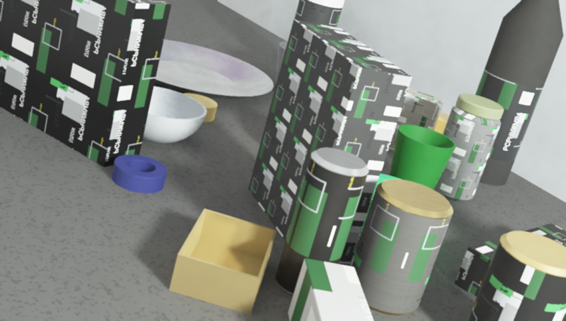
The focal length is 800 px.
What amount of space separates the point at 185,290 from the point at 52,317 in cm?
12.0

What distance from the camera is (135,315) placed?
2.104ft

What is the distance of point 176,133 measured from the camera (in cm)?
97.1

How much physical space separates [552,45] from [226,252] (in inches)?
23.80

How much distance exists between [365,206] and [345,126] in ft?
0.314

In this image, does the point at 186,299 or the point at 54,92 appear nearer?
the point at 186,299

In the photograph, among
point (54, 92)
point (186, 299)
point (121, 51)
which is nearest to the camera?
point (186, 299)

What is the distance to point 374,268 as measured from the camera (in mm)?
736

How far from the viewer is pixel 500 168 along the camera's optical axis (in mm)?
1180

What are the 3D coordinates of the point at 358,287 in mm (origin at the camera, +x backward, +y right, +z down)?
(-661, 62, 105)

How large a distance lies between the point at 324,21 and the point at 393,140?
27.8 cm

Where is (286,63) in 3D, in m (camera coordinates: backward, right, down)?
(-0.870, 0.004, -0.105)

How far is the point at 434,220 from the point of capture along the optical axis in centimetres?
71.3

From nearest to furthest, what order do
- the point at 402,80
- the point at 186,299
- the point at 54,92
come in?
the point at 186,299 → the point at 402,80 → the point at 54,92

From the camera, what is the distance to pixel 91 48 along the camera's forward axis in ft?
2.848

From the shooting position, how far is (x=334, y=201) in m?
0.694

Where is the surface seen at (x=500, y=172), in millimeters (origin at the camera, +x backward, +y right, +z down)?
(-1183, 322, 17)

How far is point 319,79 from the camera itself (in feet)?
2.617

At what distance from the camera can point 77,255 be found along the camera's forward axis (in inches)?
27.69

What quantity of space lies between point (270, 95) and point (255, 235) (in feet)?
1.896

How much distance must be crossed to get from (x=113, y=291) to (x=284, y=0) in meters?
1.501

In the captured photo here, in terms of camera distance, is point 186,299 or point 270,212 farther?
point 270,212

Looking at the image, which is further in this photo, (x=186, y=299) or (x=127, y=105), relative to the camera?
(x=127, y=105)
